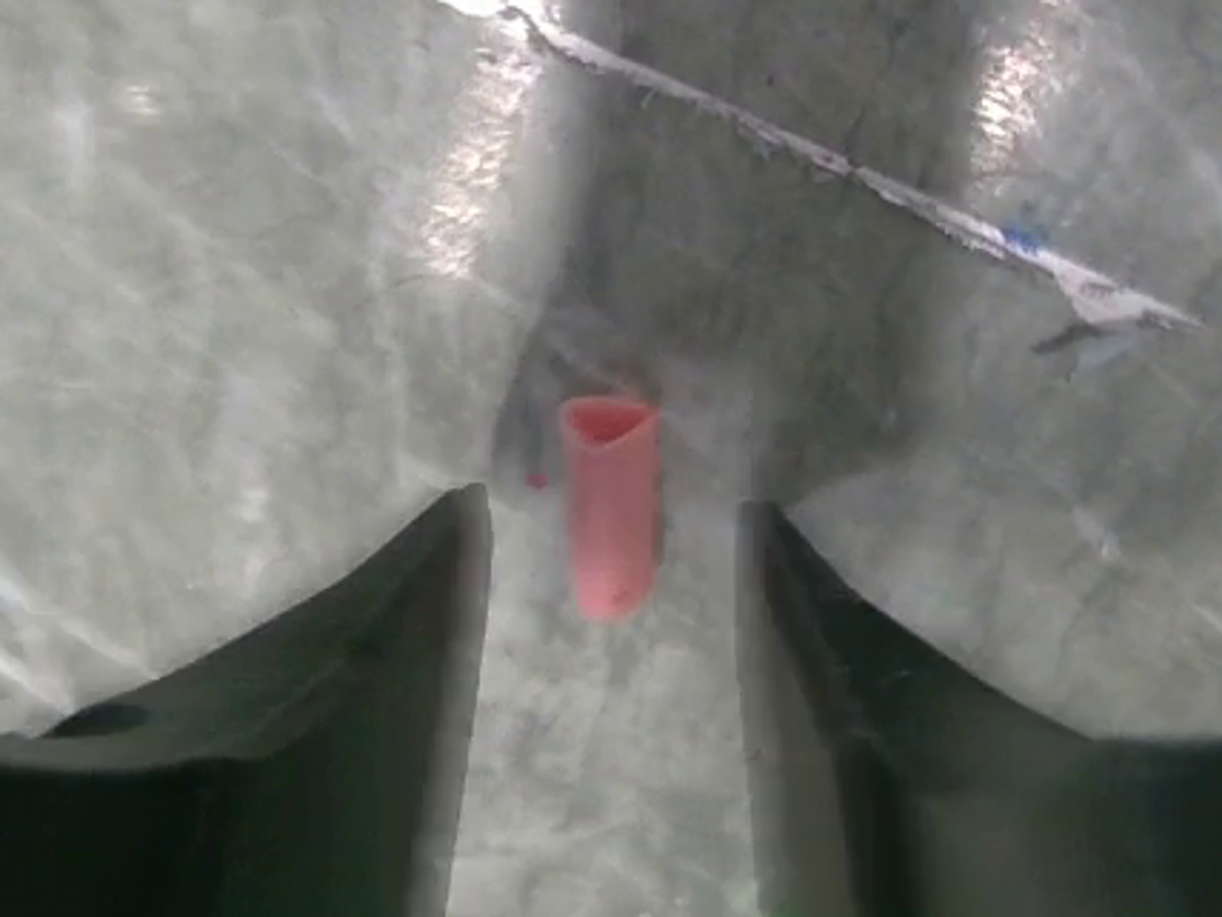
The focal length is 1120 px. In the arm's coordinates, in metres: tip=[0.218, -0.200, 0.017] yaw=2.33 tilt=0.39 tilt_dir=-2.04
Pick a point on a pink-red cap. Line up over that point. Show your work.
Pink-red cap: at (609, 484)
Spot straight below the gripper: (619, 504)
Offset right in the picture ≈ -0.001 m
Offset up in the picture ≈ 0.004 m
Picture right, in the arm's axes = (cos(yaw), sin(yaw)) = (cos(2.33), sin(2.33)) = (-0.688, 0.725)
Picture up, in the arm's axes = (-sin(yaw), cos(yaw)) = (-0.725, -0.688)
Move = offset right × picture right + offset up × picture up = -0.001 × (-0.688, 0.725) + 0.004 × (-0.725, -0.688) = (-0.002, -0.003) m
New position = tip + move = (0.218, -0.200) + (-0.002, -0.003) = (0.216, -0.203) m
Length of the move = √((-0.002)² + (-0.003)²) = 0.004 m
Lined up already (within 0.02 m)? 0.004 < 0.02, so yes
